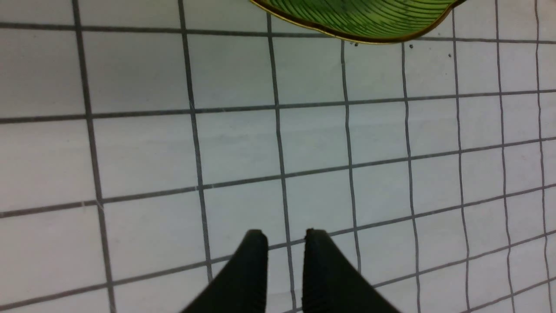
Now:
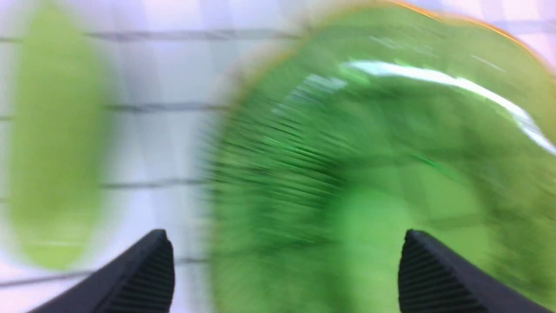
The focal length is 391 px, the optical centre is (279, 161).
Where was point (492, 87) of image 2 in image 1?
out of view
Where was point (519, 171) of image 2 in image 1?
out of view
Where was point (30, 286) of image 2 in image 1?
out of view
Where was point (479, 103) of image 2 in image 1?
out of view
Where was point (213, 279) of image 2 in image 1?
out of view
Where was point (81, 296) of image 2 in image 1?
on the gripper
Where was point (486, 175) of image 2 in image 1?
out of view
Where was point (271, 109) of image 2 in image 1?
out of view
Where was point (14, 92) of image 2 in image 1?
out of view
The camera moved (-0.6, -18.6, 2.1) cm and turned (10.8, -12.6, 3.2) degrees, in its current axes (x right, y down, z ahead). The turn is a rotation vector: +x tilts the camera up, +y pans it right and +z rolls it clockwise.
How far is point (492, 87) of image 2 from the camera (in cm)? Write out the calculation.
Match in image 1: out of view, so can't triangulate
Depth by eye ≈ 23.6 cm
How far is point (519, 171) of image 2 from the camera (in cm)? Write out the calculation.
Match in image 1: out of view, so can't triangulate
Depth by eye ≈ 24.6 cm
